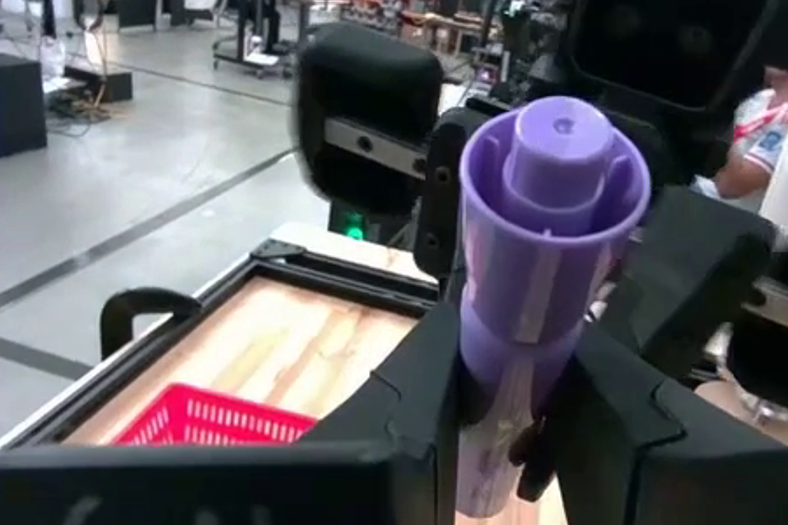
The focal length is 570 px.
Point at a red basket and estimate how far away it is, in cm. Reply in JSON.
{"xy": [195, 417], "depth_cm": 48.9}
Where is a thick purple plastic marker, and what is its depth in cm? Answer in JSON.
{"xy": [555, 189], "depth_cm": 5.3}
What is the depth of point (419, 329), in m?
0.092
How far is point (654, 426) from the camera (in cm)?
6.3
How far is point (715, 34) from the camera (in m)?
0.139
